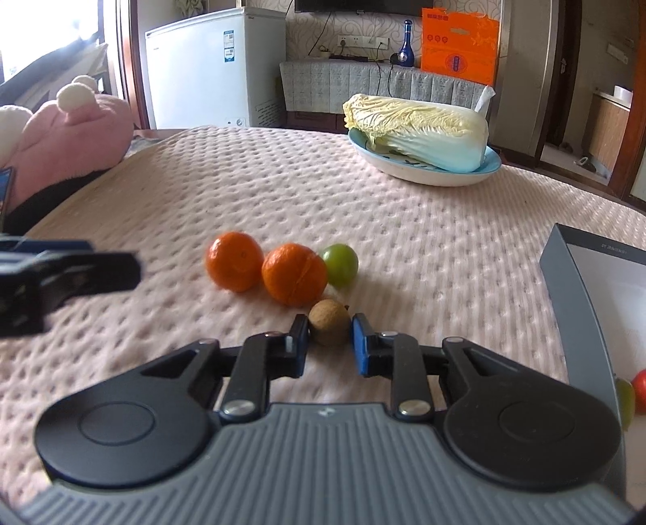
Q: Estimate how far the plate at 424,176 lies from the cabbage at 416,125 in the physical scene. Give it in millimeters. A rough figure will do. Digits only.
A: 76
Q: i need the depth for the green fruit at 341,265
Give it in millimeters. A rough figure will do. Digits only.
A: 189
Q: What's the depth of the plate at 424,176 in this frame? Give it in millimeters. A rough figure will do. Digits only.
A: 296
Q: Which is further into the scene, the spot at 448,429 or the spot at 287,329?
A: spot at 287,329
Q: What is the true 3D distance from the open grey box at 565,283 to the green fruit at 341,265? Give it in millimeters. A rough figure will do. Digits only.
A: 165
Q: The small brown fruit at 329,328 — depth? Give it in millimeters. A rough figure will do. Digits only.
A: 139
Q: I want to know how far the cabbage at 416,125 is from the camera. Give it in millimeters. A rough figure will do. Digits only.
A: 324
